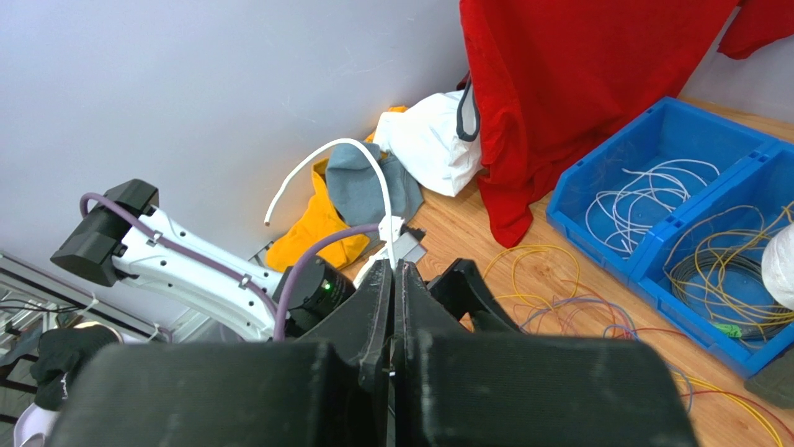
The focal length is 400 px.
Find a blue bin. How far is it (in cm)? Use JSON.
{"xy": [673, 132], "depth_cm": 60.4}
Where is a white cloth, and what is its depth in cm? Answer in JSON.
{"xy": [414, 132], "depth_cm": 75.8}
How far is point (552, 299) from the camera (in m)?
0.590
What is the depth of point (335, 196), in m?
0.719
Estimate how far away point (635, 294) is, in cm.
55.1
